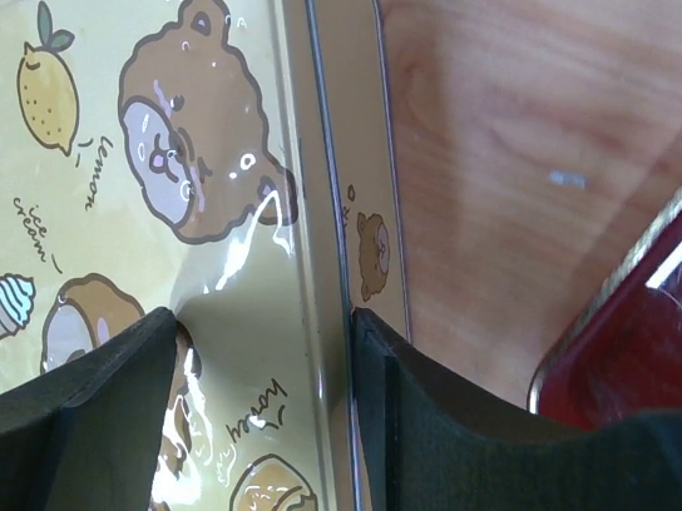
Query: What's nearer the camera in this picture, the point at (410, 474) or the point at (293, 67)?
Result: point at (410, 474)
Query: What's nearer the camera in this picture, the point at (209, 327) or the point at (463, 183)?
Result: point at (209, 327)
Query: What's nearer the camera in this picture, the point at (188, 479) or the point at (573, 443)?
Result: point at (573, 443)
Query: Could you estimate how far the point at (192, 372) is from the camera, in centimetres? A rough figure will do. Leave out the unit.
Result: 15
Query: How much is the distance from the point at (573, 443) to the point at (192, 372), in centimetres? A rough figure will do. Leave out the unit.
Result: 12
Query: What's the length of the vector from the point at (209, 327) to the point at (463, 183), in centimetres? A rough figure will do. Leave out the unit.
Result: 9
